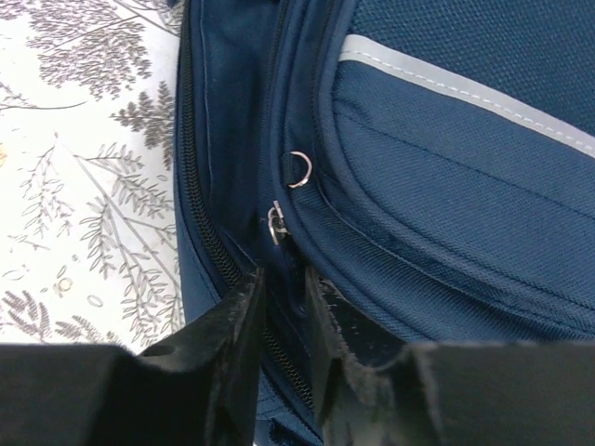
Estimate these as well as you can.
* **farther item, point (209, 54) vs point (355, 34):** point (209, 54)
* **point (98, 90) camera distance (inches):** 8.1
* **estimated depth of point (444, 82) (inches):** 5.2
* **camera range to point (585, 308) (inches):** 5.1
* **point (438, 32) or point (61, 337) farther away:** point (61, 337)
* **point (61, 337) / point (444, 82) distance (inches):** 8.0
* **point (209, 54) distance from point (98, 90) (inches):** 3.0
